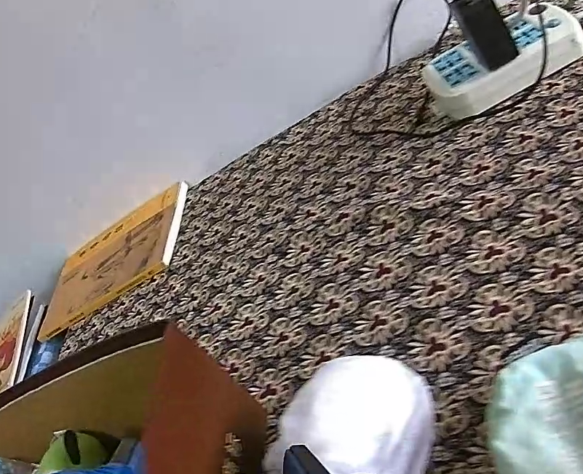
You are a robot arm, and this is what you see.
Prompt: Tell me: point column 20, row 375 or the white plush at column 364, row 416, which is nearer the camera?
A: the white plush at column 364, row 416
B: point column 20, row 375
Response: A

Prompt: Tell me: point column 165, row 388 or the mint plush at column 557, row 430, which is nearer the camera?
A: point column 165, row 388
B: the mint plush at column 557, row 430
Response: B

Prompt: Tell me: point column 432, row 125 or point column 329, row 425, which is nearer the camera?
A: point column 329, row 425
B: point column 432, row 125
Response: A

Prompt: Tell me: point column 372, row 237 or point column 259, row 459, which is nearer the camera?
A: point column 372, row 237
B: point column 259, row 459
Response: B

